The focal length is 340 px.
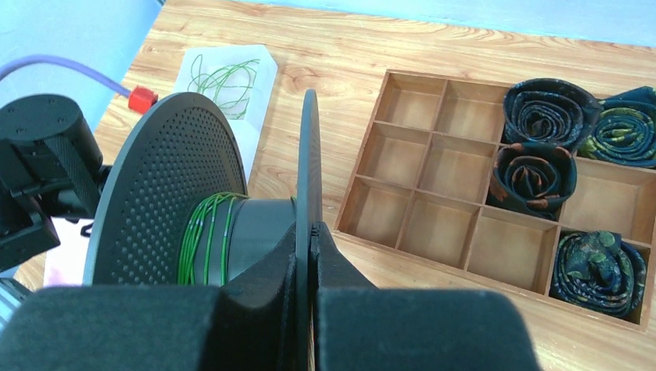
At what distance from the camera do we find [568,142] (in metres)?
0.390

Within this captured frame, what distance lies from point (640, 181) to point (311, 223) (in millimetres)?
465

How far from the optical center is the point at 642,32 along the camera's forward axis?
44.7 cm

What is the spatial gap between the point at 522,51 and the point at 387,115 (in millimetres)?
219

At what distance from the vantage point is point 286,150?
0.576 metres

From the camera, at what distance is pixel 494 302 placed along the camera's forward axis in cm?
3.3

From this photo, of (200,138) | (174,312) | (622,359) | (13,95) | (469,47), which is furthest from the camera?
(13,95)

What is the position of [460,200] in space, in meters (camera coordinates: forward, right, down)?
(0.425, 0.166, 0.019)

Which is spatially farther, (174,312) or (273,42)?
(273,42)

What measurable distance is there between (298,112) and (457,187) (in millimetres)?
291

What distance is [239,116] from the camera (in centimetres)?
61.4

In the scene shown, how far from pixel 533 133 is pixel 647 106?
0.115 meters

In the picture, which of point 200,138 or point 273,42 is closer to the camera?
point 200,138

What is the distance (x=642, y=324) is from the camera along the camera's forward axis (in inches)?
13.37

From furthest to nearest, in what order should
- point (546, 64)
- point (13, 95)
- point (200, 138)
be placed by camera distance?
1. point (13, 95)
2. point (546, 64)
3. point (200, 138)

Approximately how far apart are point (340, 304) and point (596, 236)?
424 millimetres

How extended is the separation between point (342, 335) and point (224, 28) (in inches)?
31.15

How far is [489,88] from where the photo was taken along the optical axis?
1.531 feet

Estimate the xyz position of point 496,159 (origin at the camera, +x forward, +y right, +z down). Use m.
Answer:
(0.400, 0.198, -0.031)

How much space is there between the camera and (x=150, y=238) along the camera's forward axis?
0.130 m

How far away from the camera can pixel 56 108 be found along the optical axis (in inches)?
10.75

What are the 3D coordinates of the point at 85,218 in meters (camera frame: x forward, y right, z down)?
(0.323, -0.235, 0.032)

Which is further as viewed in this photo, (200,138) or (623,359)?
(623,359)
